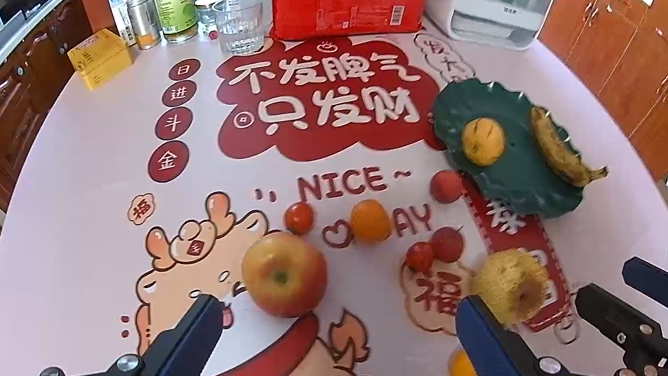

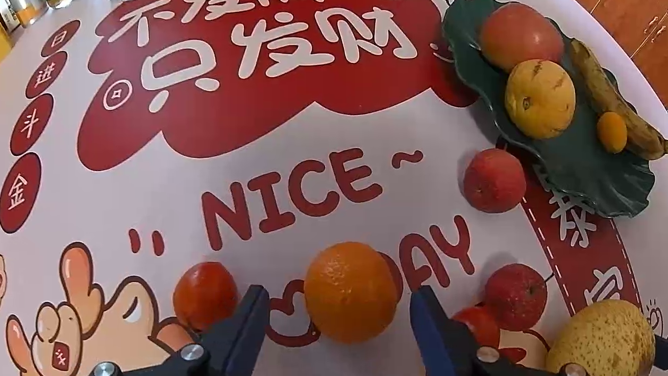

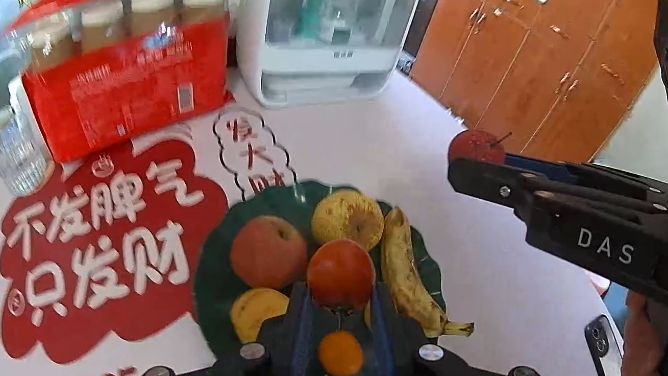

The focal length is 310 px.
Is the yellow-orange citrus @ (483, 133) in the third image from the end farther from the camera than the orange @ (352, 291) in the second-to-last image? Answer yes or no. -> yes
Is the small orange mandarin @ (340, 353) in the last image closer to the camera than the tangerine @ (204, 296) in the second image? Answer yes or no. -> no
